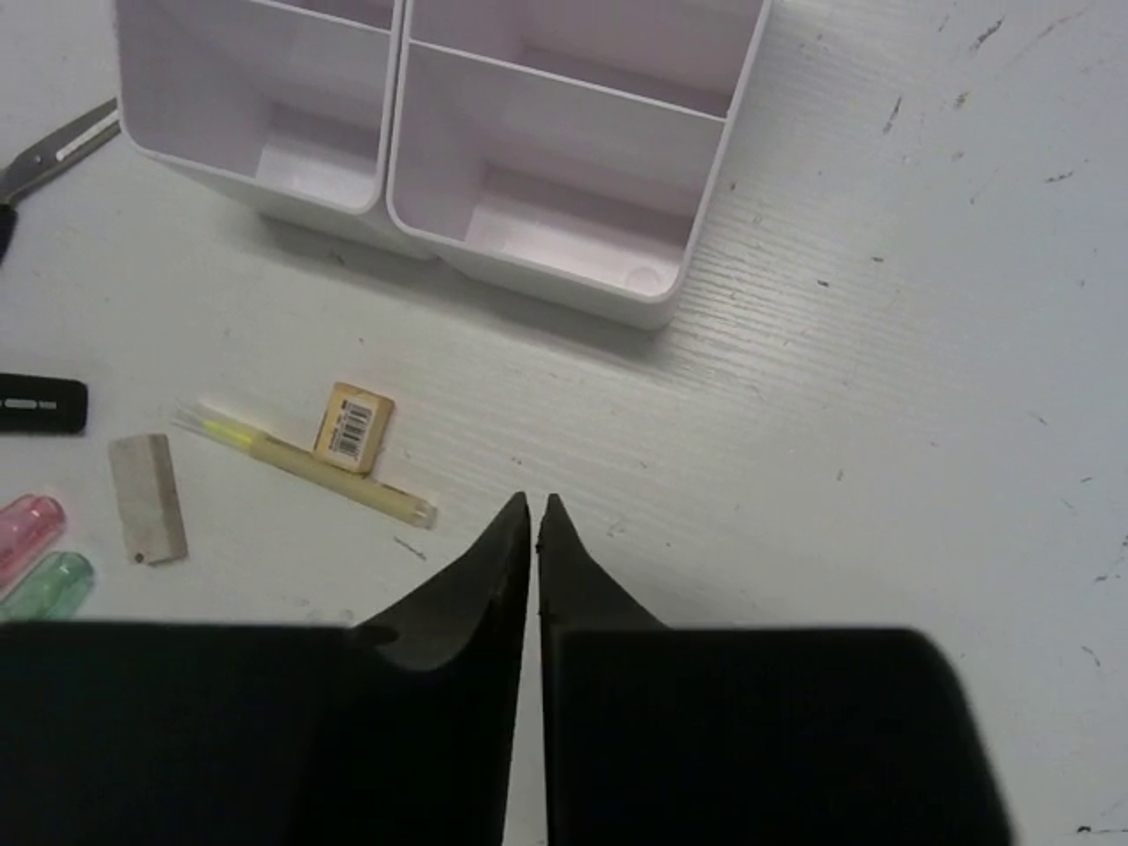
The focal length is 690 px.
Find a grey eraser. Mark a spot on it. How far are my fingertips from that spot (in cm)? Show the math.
Where the fingertips would meet: pixel (535, 510), depth ≈ 14.9 cm
Grey eraser: pixel (147, 497), depth ≈ 29.1 cm
Forward = object depth - fingertip depth = 29.1 - 14.9 = 14.2 cm
Right of the fingertips ≈ -17.1 cm
Down from the fingertips ≈ 1.1 cm
Total distance = √(forward² + right² + down²) = √(14.2² + (-17.1)² + 1.1²) = 22.3 cm
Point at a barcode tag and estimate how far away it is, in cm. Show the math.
Pixel: (355, 418)
Edge pixels: (344, 457), (359, 401)
Apparent size = √((359 - 344)² + (457 - 401)²) = 58 px
True size ≈ 2.3 cm
Depth = focal length · true size / apparent size = 690 · 2.3 / 58 = 27.4 cm
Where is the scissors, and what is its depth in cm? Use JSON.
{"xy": [67, 145], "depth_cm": 30.5}
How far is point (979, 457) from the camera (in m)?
0.258
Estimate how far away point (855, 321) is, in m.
0.263
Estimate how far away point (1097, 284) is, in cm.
25.2
